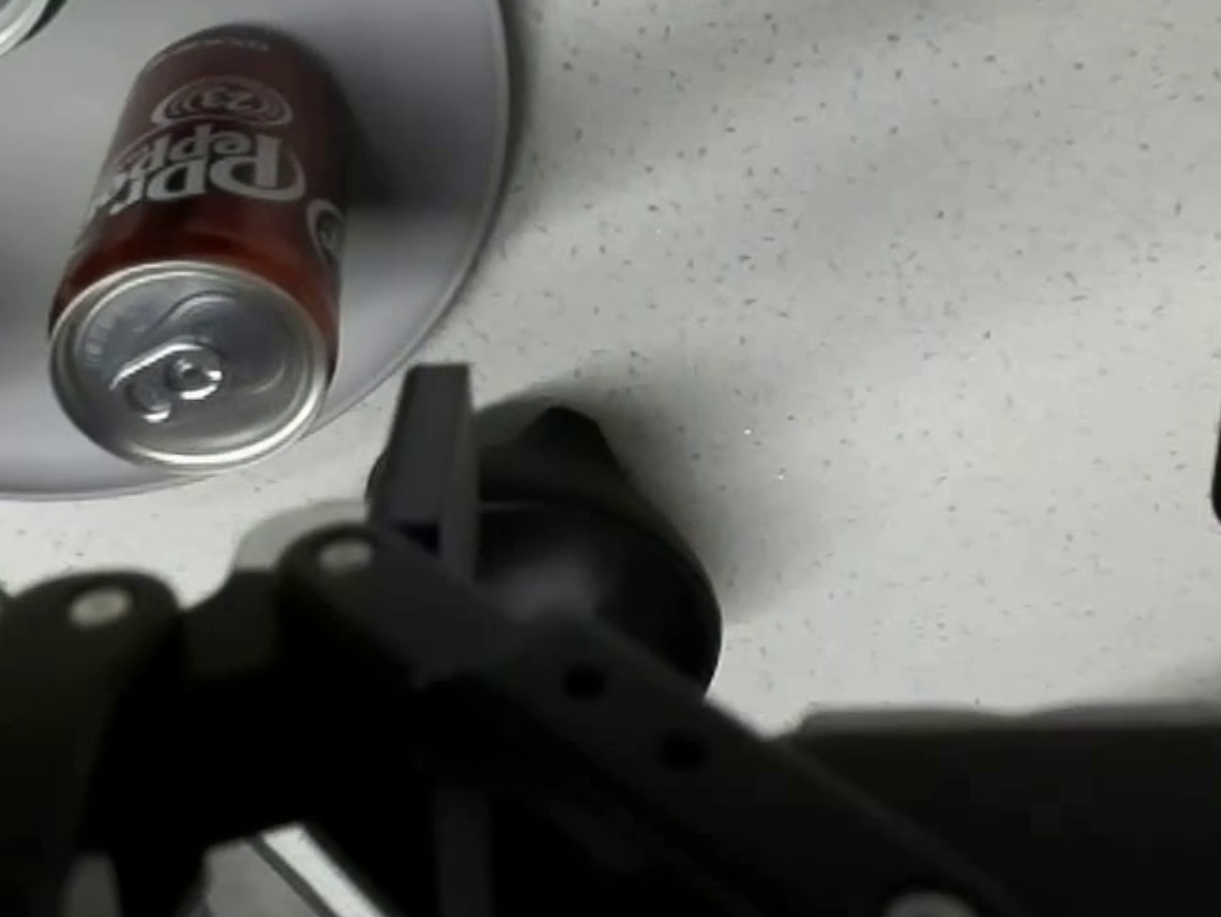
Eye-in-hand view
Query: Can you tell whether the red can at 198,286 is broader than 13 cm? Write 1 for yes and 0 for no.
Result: 0
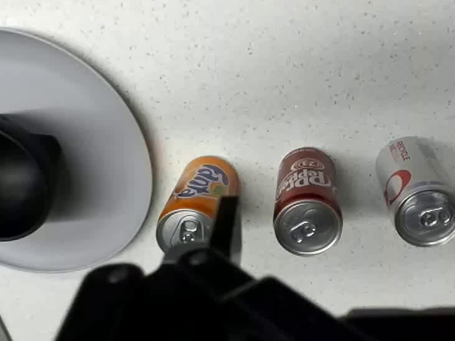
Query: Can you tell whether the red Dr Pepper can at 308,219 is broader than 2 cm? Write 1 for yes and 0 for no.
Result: 1
